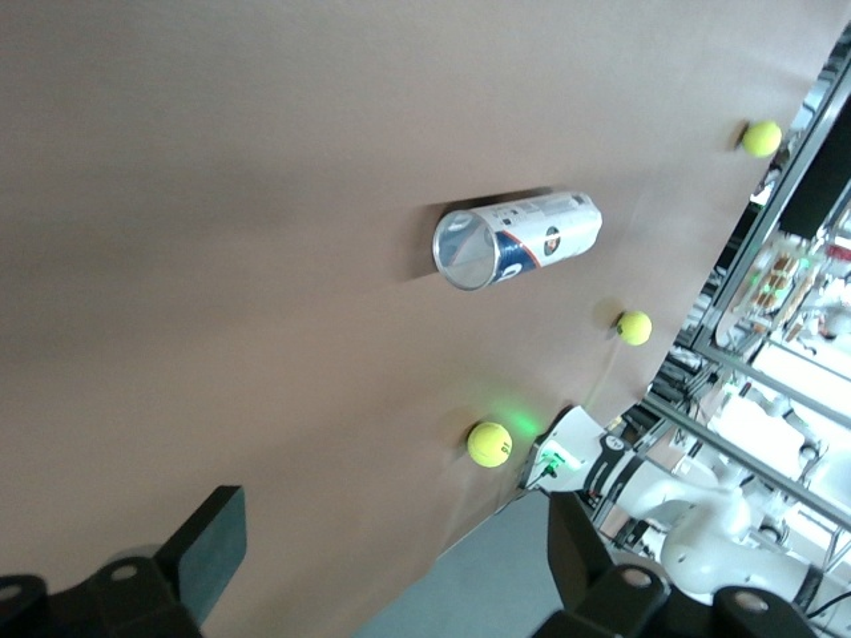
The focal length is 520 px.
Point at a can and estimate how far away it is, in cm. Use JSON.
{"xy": [517, 239], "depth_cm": 47.7}
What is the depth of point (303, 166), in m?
0.353
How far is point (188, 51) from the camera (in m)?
0.268
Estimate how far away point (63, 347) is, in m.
0.297
